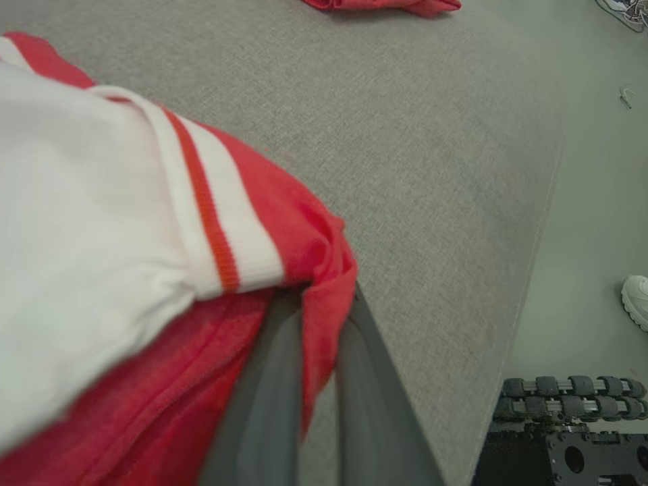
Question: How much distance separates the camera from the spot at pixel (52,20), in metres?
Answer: 0.119 m

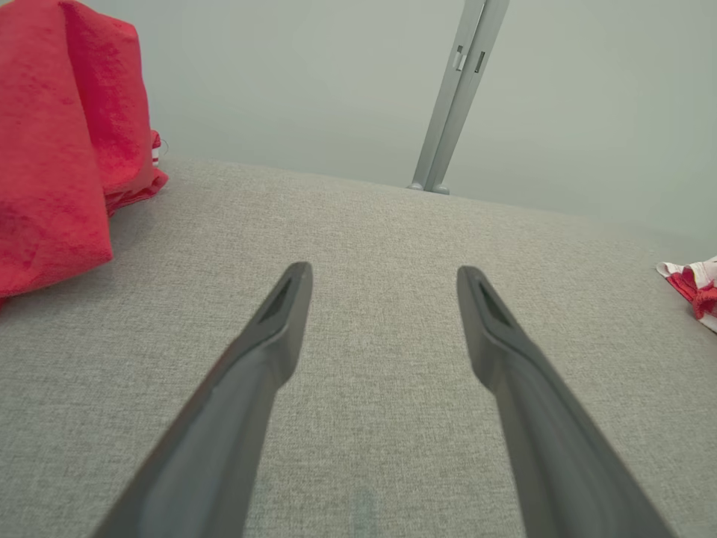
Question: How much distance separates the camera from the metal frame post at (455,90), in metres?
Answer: 0.595 m

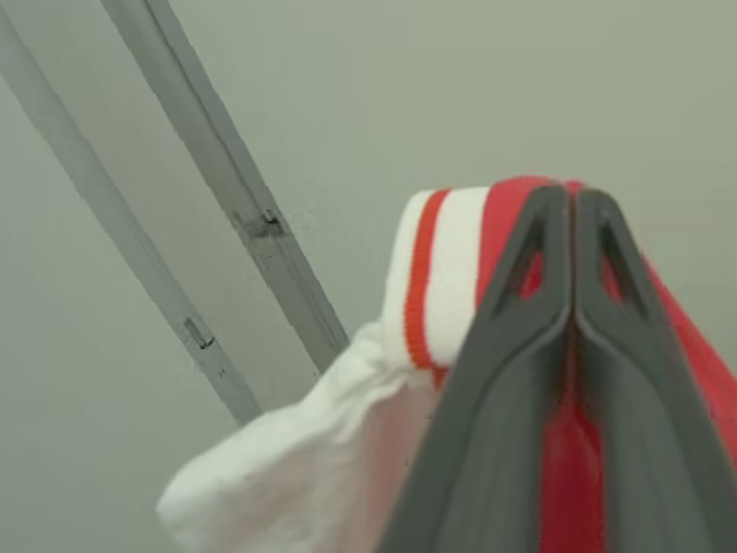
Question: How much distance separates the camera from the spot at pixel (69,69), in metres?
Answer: 0.441 m

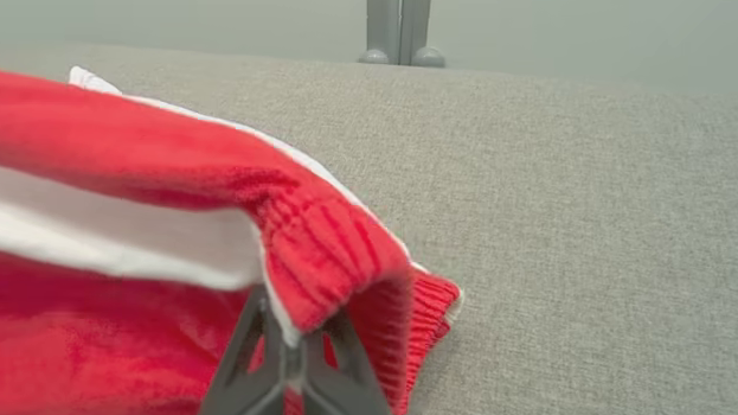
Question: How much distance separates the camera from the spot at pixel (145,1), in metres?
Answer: 0.659 m

